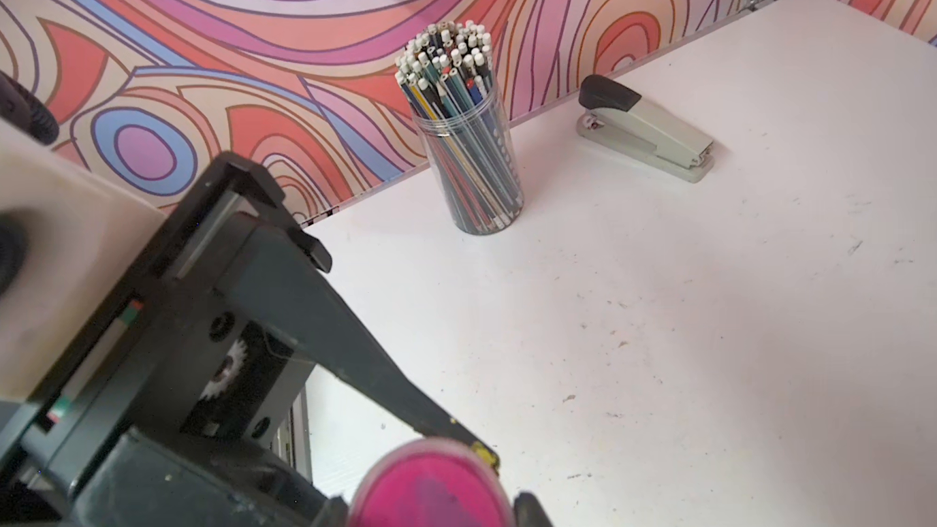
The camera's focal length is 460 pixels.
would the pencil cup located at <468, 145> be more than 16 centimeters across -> no
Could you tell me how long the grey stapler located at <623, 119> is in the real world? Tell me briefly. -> Maybe 14.4 centimeters.
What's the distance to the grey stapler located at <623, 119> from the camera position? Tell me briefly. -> About 47.9 centimeters from the camera.
